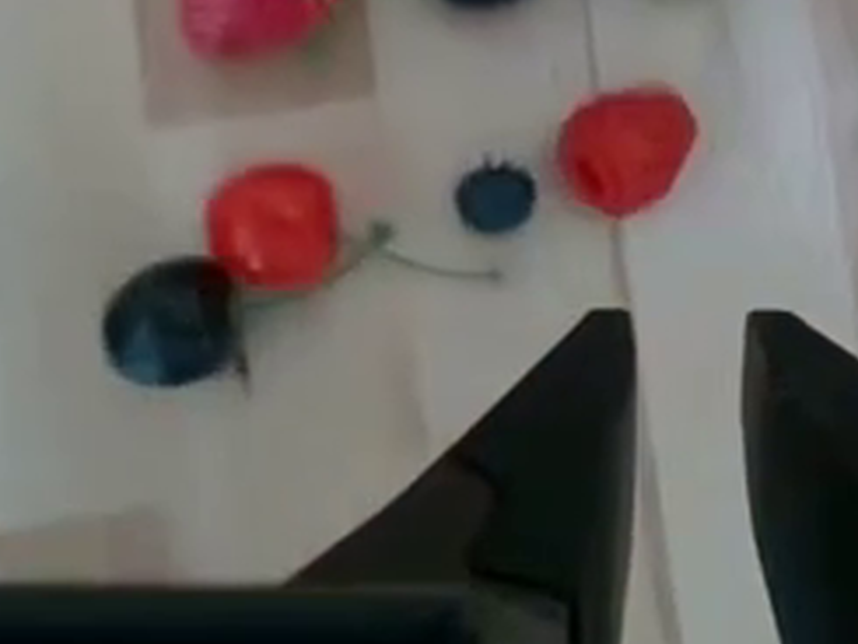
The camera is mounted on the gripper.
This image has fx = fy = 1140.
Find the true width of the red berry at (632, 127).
0.9 in.
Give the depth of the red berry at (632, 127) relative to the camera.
8.1 in.
